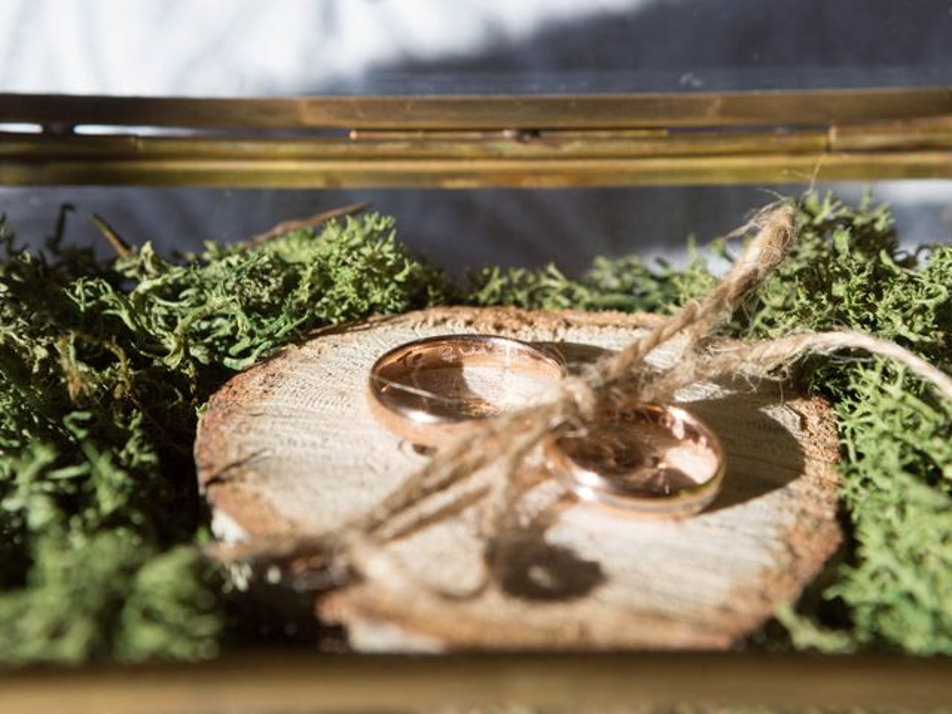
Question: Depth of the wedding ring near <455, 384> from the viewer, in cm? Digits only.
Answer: 16.6

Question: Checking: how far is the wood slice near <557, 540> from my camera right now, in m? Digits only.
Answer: 0.142

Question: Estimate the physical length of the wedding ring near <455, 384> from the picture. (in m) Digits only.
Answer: 0.022

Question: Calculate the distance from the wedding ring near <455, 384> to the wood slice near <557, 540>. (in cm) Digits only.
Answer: 3.0

